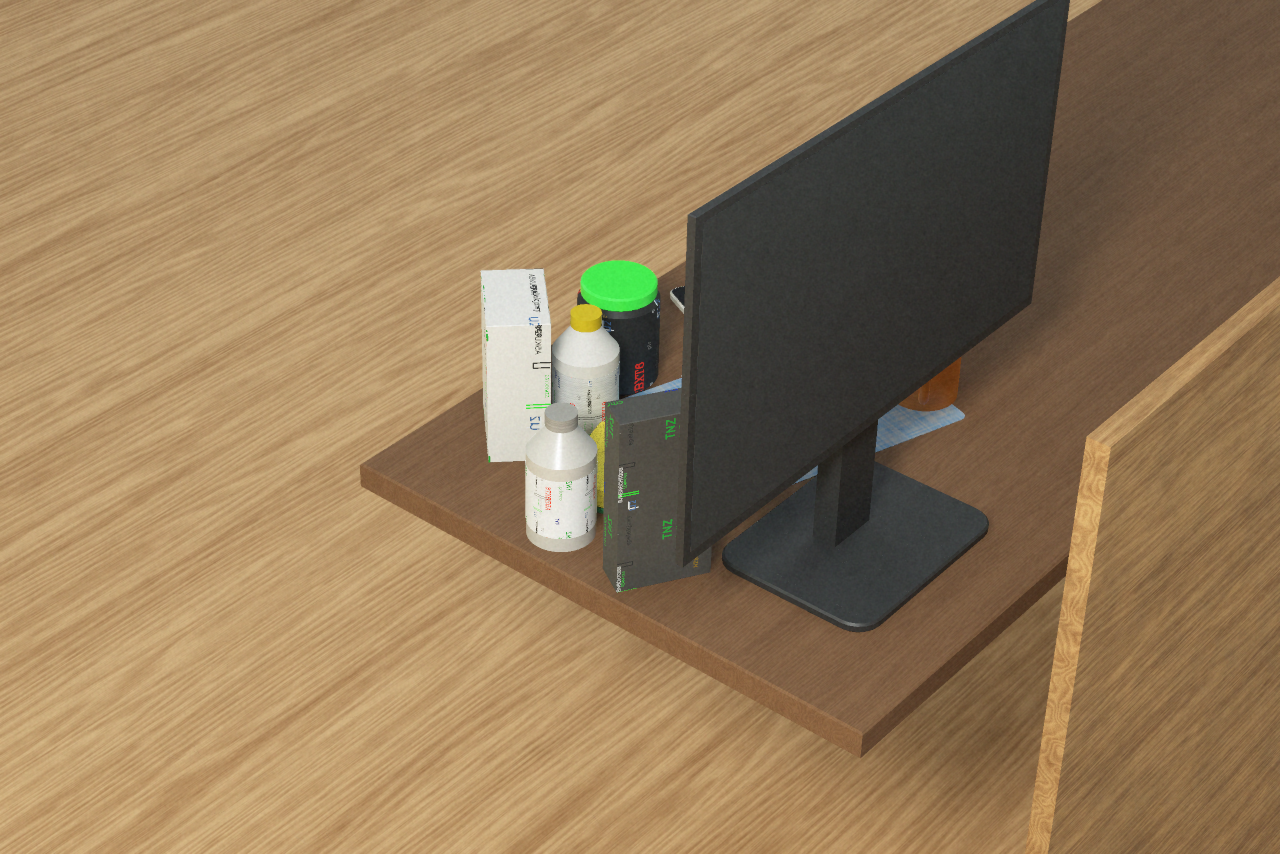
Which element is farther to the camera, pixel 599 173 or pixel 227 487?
pixel 599 173

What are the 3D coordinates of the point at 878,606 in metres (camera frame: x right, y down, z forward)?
(0.212, 0.159, 2.252)

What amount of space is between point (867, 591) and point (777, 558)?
0.09m

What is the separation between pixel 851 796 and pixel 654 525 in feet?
3.21

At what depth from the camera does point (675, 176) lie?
14.359 ft

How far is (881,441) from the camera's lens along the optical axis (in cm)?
247.7

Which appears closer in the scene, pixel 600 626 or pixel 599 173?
pixel 600 626

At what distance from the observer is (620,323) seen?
97.46 inches

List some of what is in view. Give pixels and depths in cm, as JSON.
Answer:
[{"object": "jar", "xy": [627, 317], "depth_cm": 247.4}, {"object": "bottle", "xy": [561, 482], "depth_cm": 227.9}]

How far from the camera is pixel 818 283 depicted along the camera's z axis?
2084 mm

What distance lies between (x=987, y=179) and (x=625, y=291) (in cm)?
40.1

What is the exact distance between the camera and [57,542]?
350.4 centimetres

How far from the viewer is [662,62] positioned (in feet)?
15.51

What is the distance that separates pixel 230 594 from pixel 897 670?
1.45 meters

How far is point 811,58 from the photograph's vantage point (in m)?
4.75

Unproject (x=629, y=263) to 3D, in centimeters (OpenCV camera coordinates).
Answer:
(-1.0, -16.2, 252.0)

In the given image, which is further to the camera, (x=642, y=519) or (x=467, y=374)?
(x=467, y=374)

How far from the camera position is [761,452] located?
2118mm
